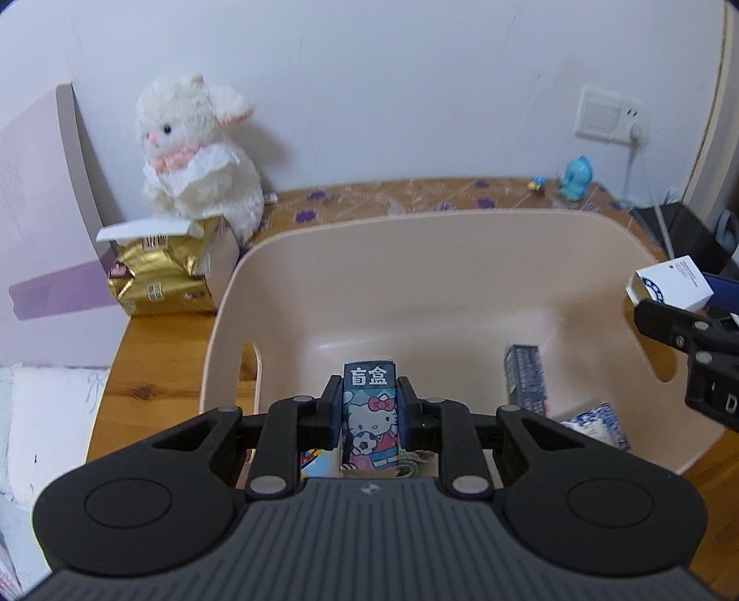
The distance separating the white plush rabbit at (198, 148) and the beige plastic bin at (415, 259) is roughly 11.3 in.
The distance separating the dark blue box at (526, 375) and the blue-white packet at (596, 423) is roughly 2.8 in.
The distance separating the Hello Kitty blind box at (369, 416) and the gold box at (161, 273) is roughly 11.9 in.
